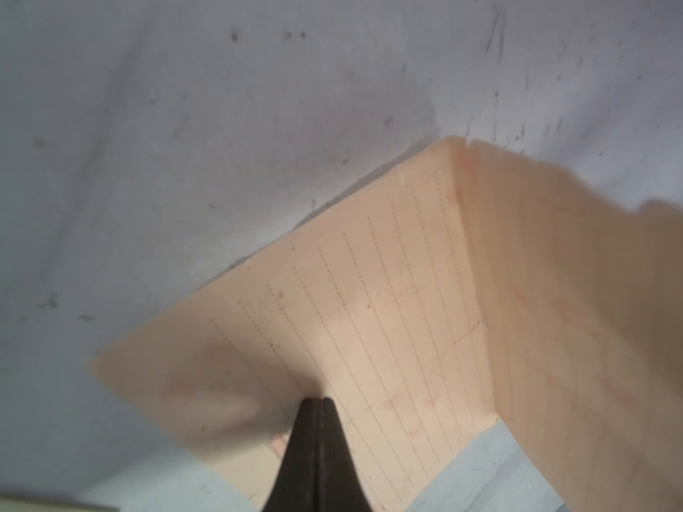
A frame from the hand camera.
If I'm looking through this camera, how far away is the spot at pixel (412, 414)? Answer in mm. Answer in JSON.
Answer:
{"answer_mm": 120}
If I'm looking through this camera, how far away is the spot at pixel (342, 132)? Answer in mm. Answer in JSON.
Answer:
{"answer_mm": 70}
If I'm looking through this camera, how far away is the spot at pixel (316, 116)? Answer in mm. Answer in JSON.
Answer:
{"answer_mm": 66}
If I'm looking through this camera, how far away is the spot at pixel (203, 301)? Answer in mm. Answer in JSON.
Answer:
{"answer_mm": 69}
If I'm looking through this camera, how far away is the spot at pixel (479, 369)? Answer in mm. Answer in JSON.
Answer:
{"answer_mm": 128}
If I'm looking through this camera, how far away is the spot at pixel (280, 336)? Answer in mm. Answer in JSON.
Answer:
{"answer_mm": 81}
